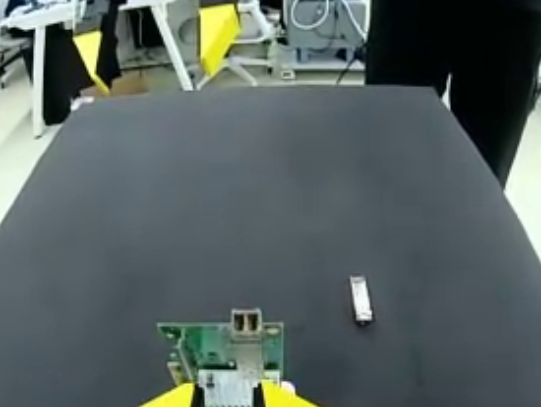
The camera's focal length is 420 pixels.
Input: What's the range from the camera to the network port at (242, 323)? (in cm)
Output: I'd say 19.4 cm.
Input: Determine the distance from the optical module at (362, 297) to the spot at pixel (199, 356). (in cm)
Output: Roughly 20.3 cm in a straight line.
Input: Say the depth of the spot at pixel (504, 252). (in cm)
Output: Looks like 40.9 cm.
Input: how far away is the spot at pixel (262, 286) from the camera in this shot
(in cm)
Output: About 39.7 cm.
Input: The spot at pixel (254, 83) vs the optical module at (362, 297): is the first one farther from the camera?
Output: Yes.
